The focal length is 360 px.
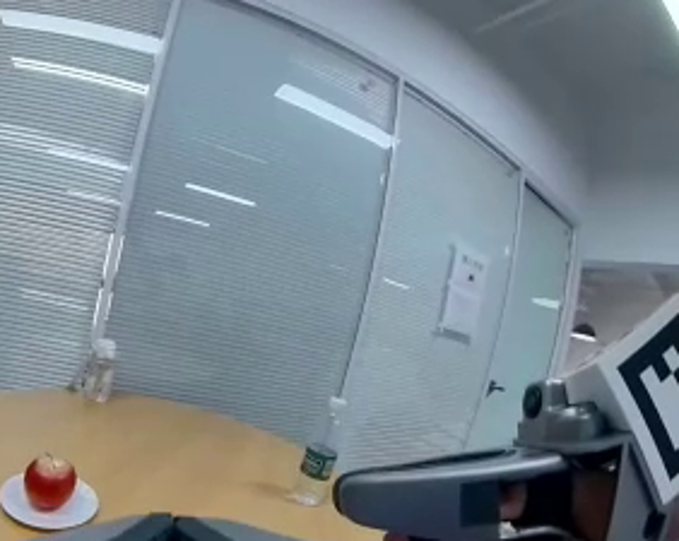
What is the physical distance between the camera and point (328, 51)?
164.7cm

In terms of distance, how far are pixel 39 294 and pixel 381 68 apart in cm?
180.8

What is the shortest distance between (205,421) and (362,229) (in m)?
1.071

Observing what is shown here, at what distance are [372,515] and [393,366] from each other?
1688mm

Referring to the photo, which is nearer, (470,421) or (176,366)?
(176,366)

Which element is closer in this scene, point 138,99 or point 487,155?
point 138,99

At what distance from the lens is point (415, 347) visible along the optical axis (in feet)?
6.202

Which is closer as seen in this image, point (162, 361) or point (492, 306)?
point (162, 361)

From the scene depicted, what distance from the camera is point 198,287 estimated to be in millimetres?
1228

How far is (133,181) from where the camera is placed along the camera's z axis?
1.103 metres

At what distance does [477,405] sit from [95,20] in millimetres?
2702

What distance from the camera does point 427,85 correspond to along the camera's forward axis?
2.037 m

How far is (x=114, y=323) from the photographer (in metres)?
1.036

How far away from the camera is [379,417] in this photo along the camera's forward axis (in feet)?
5.748

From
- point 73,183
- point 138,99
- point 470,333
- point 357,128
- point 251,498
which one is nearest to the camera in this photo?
point 251,498

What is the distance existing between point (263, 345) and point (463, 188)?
4.694 feet

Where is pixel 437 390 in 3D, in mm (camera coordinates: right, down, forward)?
(548, 617, 2012)

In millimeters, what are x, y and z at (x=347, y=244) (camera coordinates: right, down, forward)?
(36, -111, 1634)

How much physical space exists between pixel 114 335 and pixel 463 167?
6.470 ft

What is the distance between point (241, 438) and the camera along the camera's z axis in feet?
2.929

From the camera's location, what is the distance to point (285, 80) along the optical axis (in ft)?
4.905

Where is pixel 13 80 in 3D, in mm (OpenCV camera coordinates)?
(-982, -728, 854)

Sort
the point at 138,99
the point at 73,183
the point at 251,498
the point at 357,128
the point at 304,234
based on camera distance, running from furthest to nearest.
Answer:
the point at 357,128 > the point at 304,234 > the point at 138,99 > the point at 73,183 > the point at 251,498
